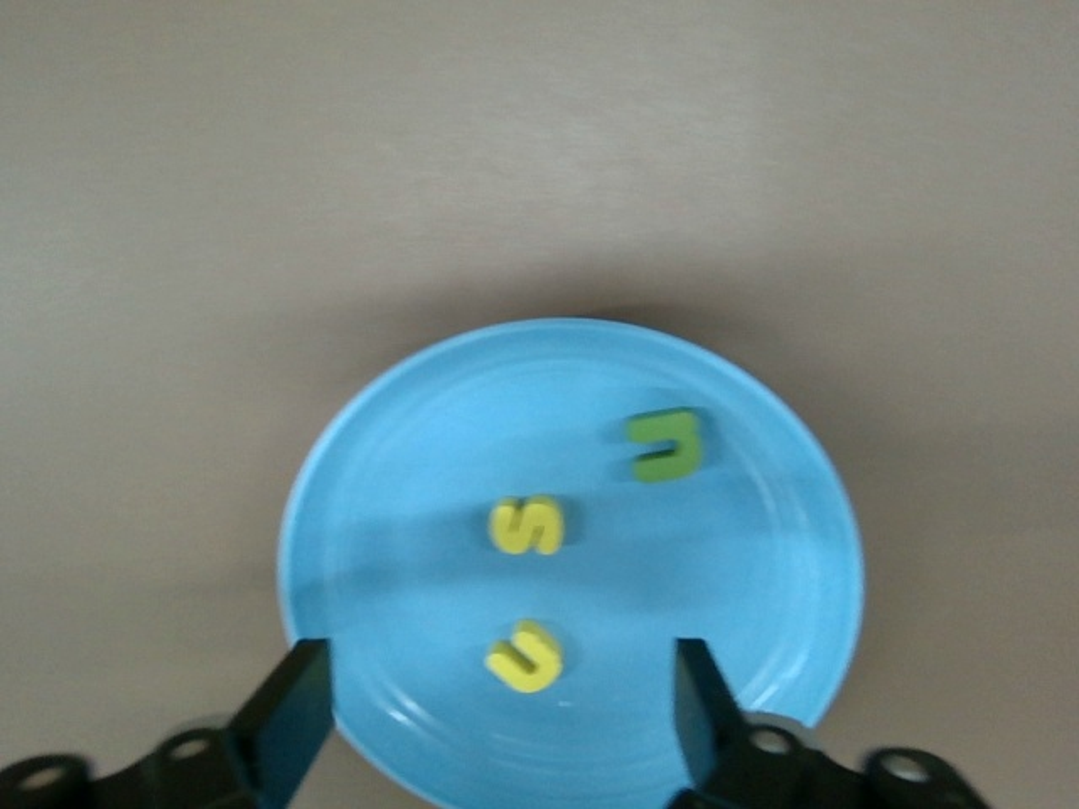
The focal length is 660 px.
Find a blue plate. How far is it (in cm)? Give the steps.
Position in the image: (732, 555)
Edges: (280, 563), (860, 563)
Span in the image = 860 - 280 = 580 px
True span ~ 19.4 cm
Depth = focal length * true span / span in the image = 660 * 19.4 / 580 = 22.1 cm
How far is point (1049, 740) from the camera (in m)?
0.255
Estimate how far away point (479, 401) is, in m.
0.223
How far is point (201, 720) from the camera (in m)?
0.258
